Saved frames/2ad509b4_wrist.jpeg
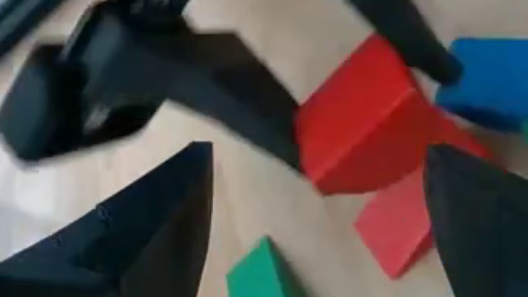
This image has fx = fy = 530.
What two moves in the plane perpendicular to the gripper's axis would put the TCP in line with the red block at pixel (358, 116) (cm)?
Right by 1.0cm, then up by 0.2cm
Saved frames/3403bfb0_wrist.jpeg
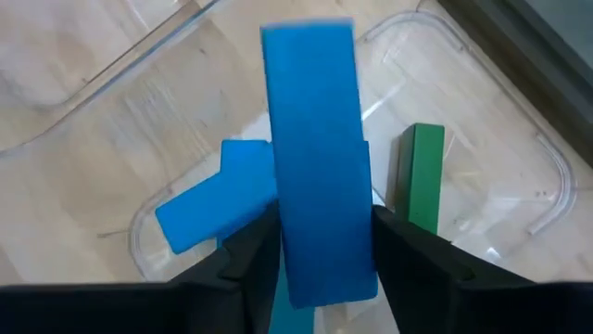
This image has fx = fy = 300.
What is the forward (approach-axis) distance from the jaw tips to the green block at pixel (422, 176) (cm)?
3.8cm
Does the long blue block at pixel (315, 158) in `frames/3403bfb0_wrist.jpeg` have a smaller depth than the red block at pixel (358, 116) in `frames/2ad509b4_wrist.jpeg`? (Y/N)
Y
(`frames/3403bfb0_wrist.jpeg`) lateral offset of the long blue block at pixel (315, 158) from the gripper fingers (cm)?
Left by 0.5cm
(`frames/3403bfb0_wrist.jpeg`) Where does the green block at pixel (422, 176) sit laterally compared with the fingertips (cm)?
Right by 4.9cm
